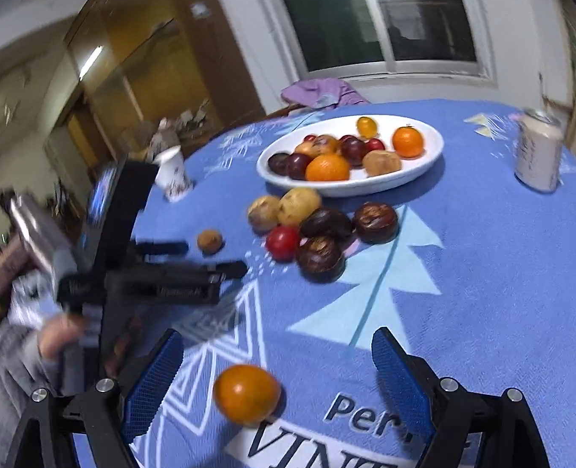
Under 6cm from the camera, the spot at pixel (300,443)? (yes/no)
No.

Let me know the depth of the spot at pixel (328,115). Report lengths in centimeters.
Roughly 57.3cm.

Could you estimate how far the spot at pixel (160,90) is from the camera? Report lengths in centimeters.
Roughly 127.3cm.

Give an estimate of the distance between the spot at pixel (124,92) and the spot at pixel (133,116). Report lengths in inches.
Roughly 8.0in.

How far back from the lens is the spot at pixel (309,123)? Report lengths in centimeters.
Roughly 56.8cm.

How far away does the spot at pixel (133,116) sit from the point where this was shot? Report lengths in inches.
Roughly 58.7in.

